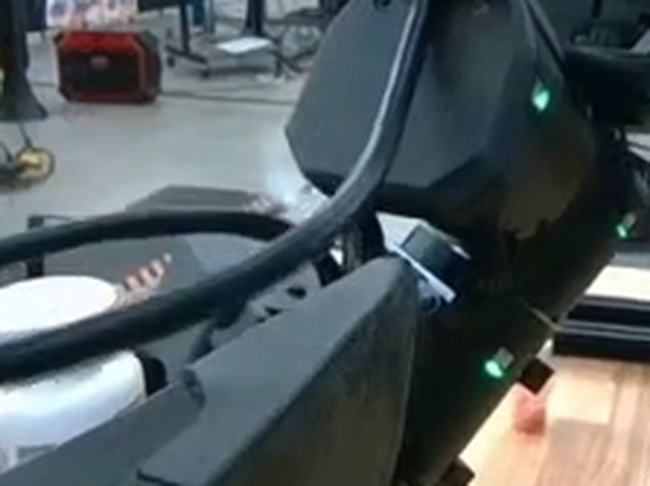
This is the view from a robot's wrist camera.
Tell me the distance between the camera and point <53, 411>.
Answer: 396 millimeters
How far do you reckon point <298, 458> is from point <377, 324>?
Answer: 18 millimeters
What's the range from the camera to point <392, 365>?
Answer: 99 millimeters
In terms of distance from the camera, does point <118, 170> exceed point <249, 65>?
Answer: No
Depth of point <377, 324> from the viewer?
Answer: 91 millimeters
distance from camera to point <298, 458>?
Answer: 77 millimeters
Depth of point <205, 472> from the viewer?
Answer: 66 millimeters
